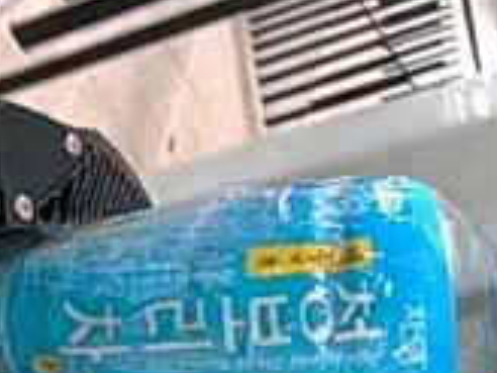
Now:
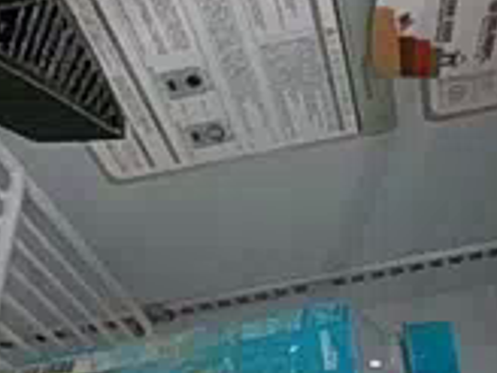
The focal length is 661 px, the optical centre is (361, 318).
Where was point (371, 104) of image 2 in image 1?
out of view
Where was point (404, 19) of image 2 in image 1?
out of view
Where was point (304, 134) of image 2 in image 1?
out of view
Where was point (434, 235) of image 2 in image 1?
out of view
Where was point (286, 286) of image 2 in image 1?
out of view
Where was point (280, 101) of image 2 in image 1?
out of view
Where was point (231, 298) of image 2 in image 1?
out of view
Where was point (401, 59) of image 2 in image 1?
out of view
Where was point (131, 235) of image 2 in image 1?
out of view
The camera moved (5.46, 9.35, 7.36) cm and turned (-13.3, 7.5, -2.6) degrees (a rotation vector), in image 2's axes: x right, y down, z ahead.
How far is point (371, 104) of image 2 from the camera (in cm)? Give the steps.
Match in image 1: out of view, so can't triangulate
Estimated depth ≈ 34.5 cm
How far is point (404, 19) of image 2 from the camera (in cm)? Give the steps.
Match in image 1: out of view, so can't triangulate
Estimated depth ≈ 30.0 cm
